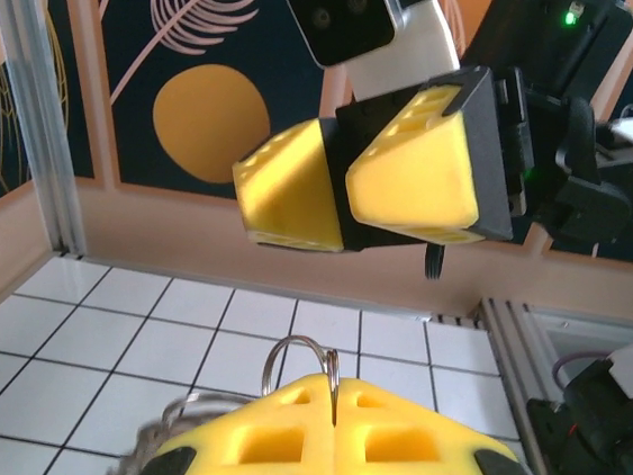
The photo places the spot at (505, 349) at a depth of 655 mm.
Along the camera's viewing axis, the spot at (123, 339) is 588 mm out.
The estimated depth of the spot at (525, 75) from the camera is 223 mm.
From where the picture was taken, the spot at (467, 267) is about 734 mm away.
Between the spot at (209, 311) and the spot at (337, 206), the one lying at greater depth is the spot at (209, 311).
As far as I can tell, the spot at (214, 193) is 718 mm from the camera.
